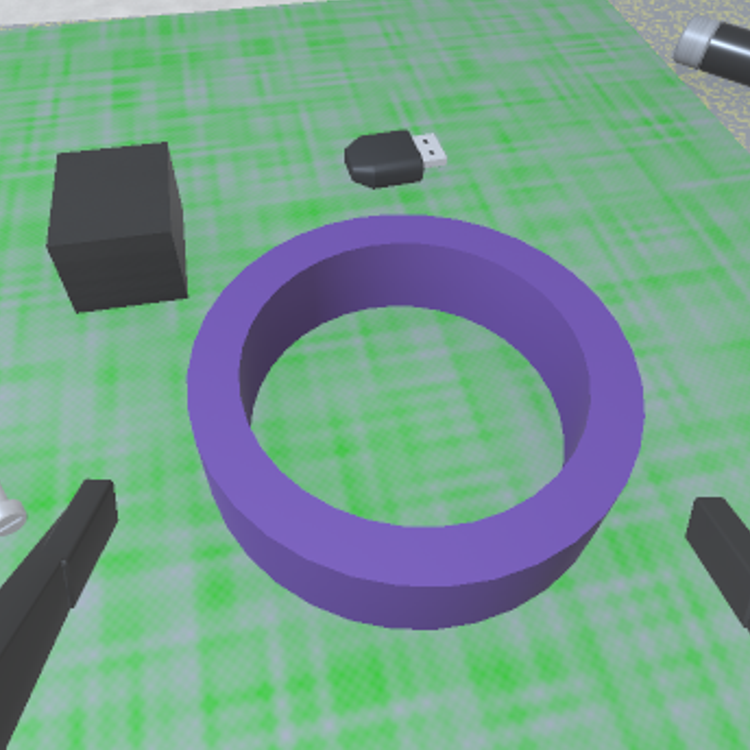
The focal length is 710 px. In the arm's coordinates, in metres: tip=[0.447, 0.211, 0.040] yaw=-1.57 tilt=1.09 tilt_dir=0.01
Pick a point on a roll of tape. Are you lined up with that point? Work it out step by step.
Roll of tape: at (454, 284)
Where the gripper would land if lowered vertically: (394, 567)
Error right in the image: about 0.016 m
Error up in the image: about 0.072 m
Image right, in the arm's axes = (cos(yaw), sin(yaw)) = (cos(-1.57), sin(-1.57)) = (0.001, -1.000)
Image up, in the arm's axes = (-sin(yaw), cos(yaw)) = (1.000, 0.001)
Move = error right * image right + error up * image up = 0.016 * (0.001, -1.000) + 0.072 * (1.000, 0.001) = (0.072, -0.016) m
Target = tip + move = (0.447, 0.211) + (0.072, -0.016) = (0.519, 0.195) m
Length of the move = sqrt(0.072^2 + (-0.016)^2) = 0.074 m
Lined up (within 0.02 m)? 0.074 >= 0.02, so no
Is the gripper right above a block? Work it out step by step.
Block: at (118, 227)
Where the gripper would land if lowered vertically: (394, 567)
Error right in the image: about -0.071 m
Error up in the image: about 0.076 m
Image right, in the arm's axes = (cos(yaw), sin(yaw)) = (cos(-1.57), sin(-1.57)) = (0.001, -1.000)
Image up, in the arm's axes = (-sin(yaw), cos(yaw)) = (1.000, 0.001)
Move = error right * image right + error up * image up = -0.071 * (0.001, -1.000) + 0.076 * (1.000, 0.001) = (0.076, 0.071) m
Target = tip + move = (0.447, 0.211) + (0.076, 0.071) = (0.523, 0.282) m
Length of the move = sqrt(0.076^2 + 0.071^2) = 0.104 m
Lined up (within 0.02 m)? 0.104 >= 0.02, so no
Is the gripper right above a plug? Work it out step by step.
Plug: at (391, 158)
Where the gripper would land if lowered vertically: (394, 567)
Error right in the image: about 0.000 m
Error up in the image: about 0.129 m
Image right, in the arm's axes = (cos(yaw), sin(yaw)) = (cos(-1.57), sin(-1.57)) = (0.001, -1.000)
Image up, in the arm's axes = (-sin(yaw), cos(yaw)) = (1.000, 0.001)
Move = error right * image right + error up * image up = 0.000 * (0.001, -1.000) + 0.129 * (1.000, 0.001) = (0.129, 0.000) m
Target = tip + move = (0.447, 0.211) + (0.129, 0.000) = (0.576, 0.211) m
Length of the move = sqrt(0.129^2 + 0.000^2) = 0.129 m
Lined up (within 0.02 m)? 0.129 >= 0.02, so no
